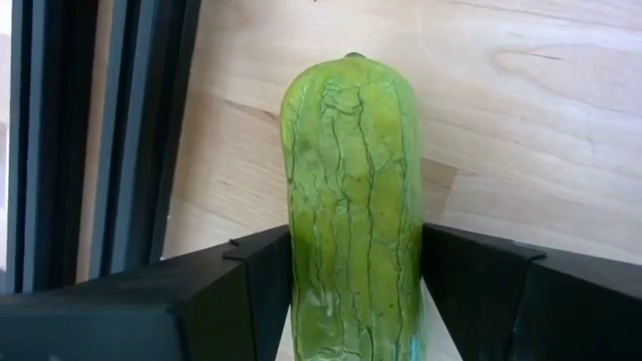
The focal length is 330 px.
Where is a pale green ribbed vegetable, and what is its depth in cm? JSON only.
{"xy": [350, 191], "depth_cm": 8.5}
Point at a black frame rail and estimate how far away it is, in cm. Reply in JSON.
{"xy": [119, 130], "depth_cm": 12.9}
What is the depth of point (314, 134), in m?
0.084
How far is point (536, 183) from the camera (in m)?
0.094
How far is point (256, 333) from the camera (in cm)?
6.2
